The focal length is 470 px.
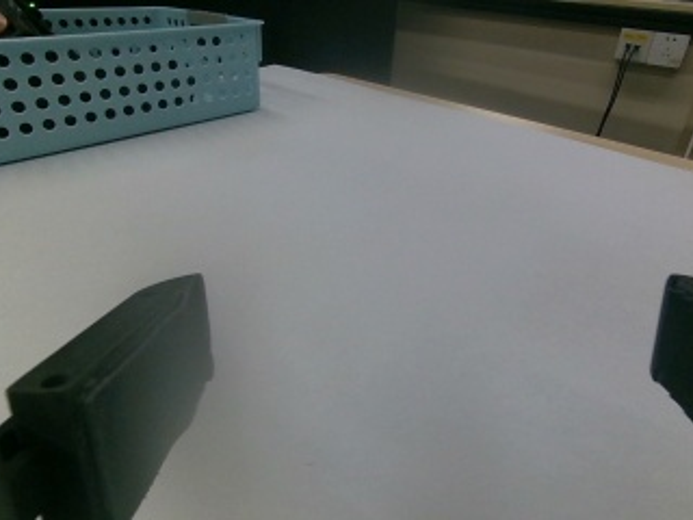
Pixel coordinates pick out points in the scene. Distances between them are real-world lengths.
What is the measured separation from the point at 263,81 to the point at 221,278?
43.0 centimetres

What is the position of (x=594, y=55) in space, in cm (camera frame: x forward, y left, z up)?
(127.1, -70.4, 58.2)

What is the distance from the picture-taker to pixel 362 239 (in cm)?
27.8

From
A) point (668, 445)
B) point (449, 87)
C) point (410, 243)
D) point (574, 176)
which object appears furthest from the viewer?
point (449, 87)

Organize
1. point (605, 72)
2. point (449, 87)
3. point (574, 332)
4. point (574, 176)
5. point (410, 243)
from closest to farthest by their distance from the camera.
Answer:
point (574, 332) → point (410, 243) → point (574, 176) → point (605, 72) → point (449, 87)

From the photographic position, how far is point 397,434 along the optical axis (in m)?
0.165

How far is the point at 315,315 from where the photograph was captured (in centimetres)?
22.1

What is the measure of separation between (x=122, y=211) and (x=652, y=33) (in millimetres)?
1371

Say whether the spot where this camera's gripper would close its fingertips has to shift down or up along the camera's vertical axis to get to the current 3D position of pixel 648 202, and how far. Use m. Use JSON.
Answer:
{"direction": "up", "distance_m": 0.050}

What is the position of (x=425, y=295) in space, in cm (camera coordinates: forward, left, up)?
(23.2, -4.0, -1.8)

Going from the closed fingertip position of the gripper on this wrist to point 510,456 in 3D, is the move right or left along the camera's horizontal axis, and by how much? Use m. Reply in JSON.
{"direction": "right", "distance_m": 0.037}

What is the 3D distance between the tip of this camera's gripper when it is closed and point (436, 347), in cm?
9.7

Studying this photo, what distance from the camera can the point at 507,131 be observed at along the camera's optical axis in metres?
0.448

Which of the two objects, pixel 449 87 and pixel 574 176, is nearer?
pixel 574 176

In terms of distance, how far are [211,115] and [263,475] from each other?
382 mm

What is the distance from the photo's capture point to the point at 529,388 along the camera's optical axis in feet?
0.592

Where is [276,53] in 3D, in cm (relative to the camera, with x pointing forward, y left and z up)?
(104.0, 15.1, 45.1)

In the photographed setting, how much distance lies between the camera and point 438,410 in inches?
6.83

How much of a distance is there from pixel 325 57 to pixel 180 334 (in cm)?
119.9

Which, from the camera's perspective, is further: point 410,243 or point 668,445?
point 410,243

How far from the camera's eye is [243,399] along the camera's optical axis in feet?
0.592

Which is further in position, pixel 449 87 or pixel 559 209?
pixel 449 87

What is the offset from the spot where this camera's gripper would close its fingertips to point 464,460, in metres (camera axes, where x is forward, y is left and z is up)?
(0.045, -0.021, -0.060)

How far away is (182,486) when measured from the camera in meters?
0.153

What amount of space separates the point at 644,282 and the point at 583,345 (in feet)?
0.231

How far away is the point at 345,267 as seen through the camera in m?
0.254

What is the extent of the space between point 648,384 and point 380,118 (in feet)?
1.208
